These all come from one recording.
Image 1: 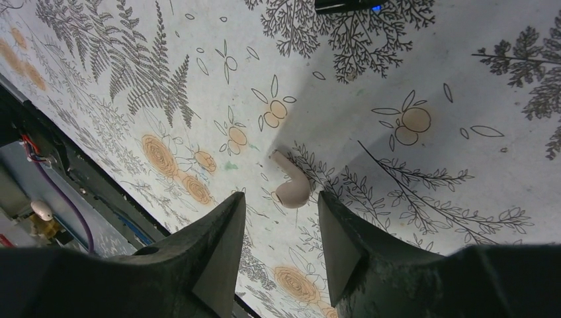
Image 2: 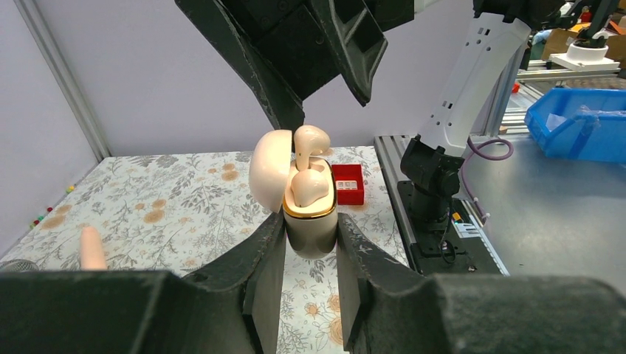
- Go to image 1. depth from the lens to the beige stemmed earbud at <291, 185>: 0.15 m.
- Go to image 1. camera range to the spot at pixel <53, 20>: 0.21 m.
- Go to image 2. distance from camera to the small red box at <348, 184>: 0.67 m.
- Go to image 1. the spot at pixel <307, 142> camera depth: 0.14 m.
